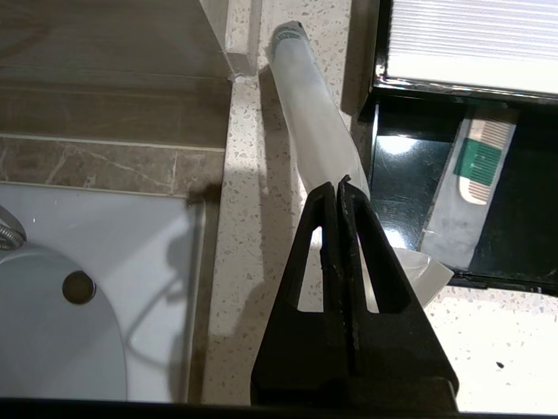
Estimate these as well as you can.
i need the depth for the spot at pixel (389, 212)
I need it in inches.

Looks like 10.9 inches.

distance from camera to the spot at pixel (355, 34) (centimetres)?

It's about 30.2 centimetres away.

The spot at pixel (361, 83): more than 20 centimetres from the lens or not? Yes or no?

Yes.

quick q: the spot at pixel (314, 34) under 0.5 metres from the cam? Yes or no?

Yes.

